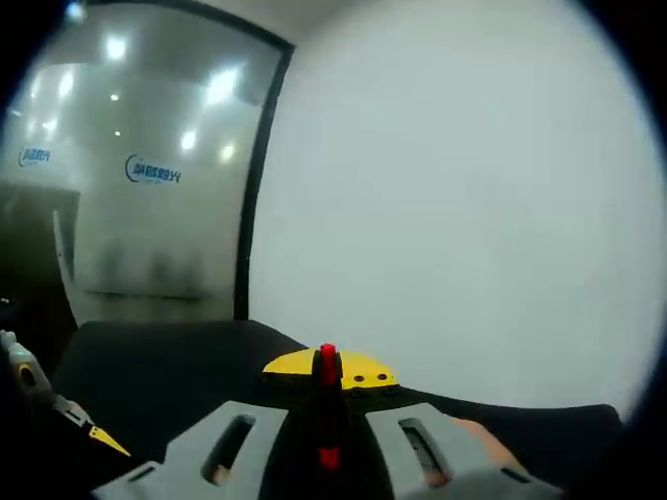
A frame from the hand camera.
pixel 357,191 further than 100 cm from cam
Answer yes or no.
no
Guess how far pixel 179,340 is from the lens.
approx. 47.6 cm
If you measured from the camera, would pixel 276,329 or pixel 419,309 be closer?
pixel 419,309
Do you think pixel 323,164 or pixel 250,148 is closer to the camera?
pixel 323,164
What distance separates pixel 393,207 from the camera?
approx. 45.6 cm
